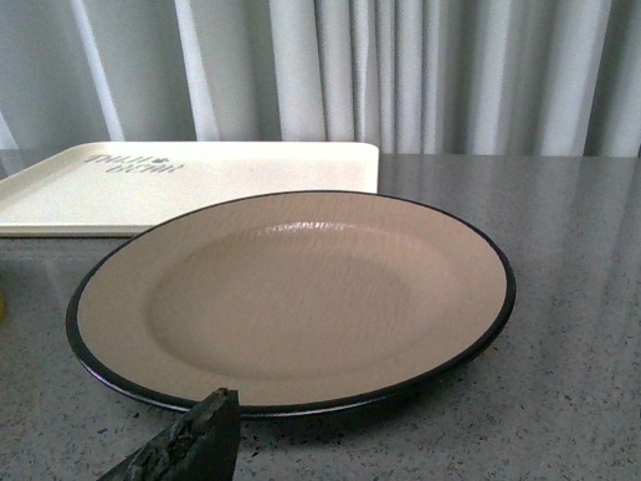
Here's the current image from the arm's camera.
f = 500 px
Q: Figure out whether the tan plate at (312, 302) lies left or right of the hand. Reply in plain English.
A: From the hand's current position, the tan plate is to the left.
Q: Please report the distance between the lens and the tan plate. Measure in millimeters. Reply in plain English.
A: The range from the camera to the tan plate is 295 mm.
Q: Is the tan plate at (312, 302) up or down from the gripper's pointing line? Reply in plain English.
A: For pointing at the tan plate at (312, 302), the required vertical shift in the tool frame is down.
